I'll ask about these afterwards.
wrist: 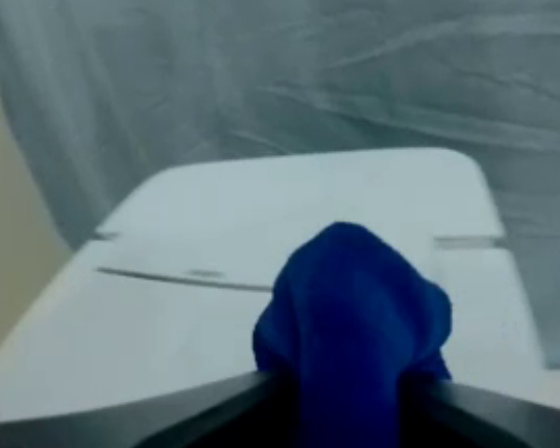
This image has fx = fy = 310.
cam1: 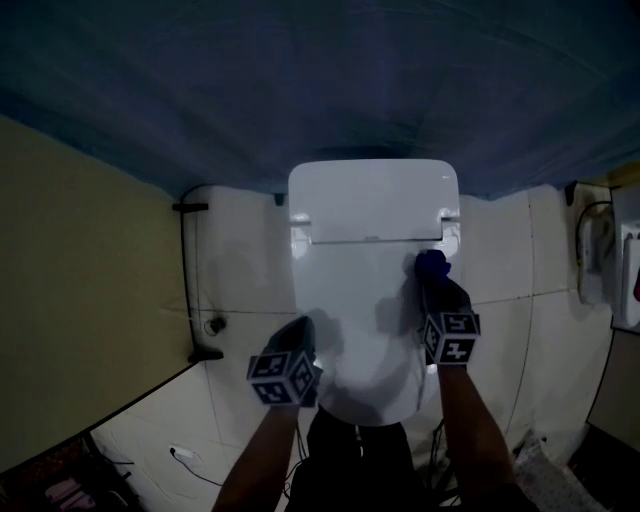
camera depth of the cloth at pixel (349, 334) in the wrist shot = 8.8 cm
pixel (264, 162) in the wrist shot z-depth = 36.7 cm
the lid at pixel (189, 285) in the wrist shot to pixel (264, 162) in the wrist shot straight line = 18.2 cm
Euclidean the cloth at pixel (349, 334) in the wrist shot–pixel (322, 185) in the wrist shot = 22.0 cm
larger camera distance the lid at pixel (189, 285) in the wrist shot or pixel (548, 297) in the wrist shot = pixel (548, 297) in the wrist shot
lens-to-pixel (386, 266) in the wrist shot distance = 9.9 cm
